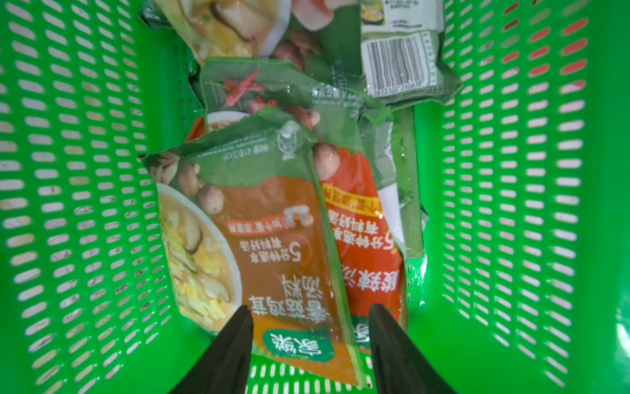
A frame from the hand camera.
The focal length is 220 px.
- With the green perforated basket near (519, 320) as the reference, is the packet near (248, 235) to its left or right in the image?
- left
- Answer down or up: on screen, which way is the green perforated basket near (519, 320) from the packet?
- down
